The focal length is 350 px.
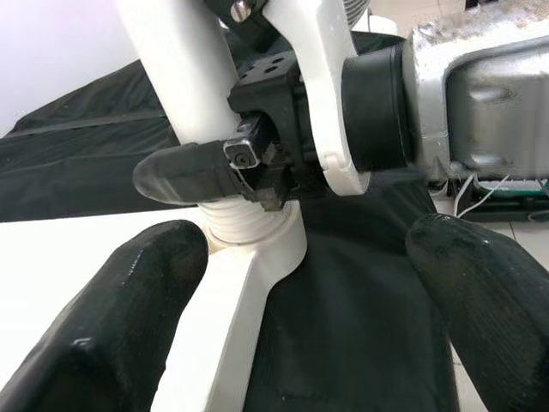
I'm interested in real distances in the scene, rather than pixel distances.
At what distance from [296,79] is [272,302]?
11.1 cm

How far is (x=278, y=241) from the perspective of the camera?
17.8 centimetres

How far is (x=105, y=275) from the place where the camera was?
0.225 ft

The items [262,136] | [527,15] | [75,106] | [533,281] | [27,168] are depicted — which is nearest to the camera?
[533,281]

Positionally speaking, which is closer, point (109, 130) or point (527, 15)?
point (527, 15)

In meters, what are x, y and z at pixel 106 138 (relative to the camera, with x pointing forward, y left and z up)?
(0.385, 0.187, 0.074)

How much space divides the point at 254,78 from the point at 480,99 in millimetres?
73

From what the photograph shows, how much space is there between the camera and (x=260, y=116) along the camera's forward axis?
12.6 centimetres

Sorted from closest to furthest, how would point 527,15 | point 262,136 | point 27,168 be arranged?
point 527,15, point 262,136, point 27,168

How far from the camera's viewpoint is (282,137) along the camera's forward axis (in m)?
0.125

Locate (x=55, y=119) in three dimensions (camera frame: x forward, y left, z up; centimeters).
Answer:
(48.8, 30.9, 12.1)

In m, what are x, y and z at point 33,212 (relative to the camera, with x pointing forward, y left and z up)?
(0.302, 0.211, -0.005)

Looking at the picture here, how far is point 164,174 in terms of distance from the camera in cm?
14.7

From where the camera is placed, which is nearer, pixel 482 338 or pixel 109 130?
pixel 482 338

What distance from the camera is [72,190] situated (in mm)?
310

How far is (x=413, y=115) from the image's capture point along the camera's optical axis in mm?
105

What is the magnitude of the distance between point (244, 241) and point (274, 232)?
0.016 m

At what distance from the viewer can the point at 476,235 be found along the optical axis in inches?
3.03

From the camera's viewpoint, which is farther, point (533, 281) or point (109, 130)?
point (109, 130)

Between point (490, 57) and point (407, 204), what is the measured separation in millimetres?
115

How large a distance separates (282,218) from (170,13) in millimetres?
99

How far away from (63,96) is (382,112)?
586 mm

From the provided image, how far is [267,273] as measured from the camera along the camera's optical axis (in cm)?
18.3
